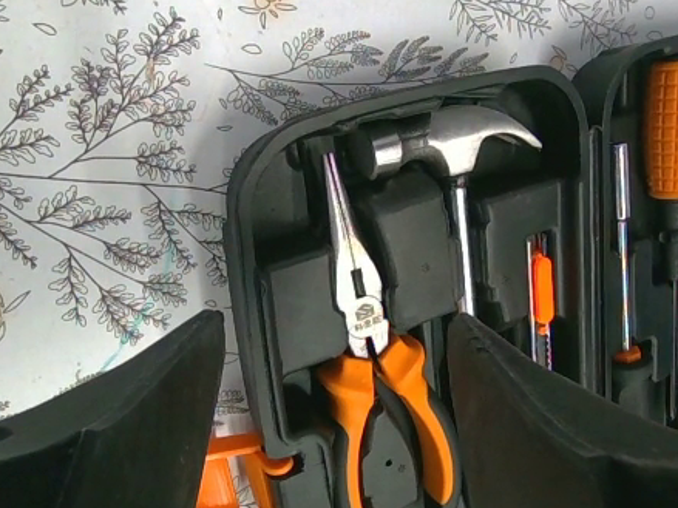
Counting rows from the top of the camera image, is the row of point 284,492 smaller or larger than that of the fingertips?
larger
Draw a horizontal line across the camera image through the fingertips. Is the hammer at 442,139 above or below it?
above
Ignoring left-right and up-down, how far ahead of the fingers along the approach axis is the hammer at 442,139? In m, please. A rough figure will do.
0.08 m
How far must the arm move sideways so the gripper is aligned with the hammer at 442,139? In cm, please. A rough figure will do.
4 cm to the right
